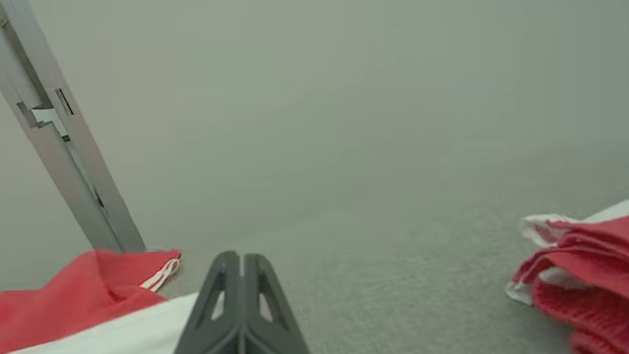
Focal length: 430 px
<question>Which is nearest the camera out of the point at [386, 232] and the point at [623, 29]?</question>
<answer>the point at [386, 232]</answer>
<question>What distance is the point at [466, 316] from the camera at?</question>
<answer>9.3 inches</answer>
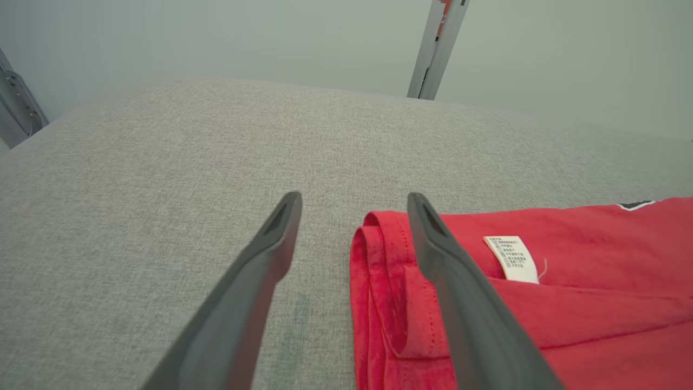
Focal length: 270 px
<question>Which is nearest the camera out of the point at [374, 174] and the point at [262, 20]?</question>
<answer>the point at [374, 174]</answer>
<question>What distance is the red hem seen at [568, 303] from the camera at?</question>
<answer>6.0 inches</answer>
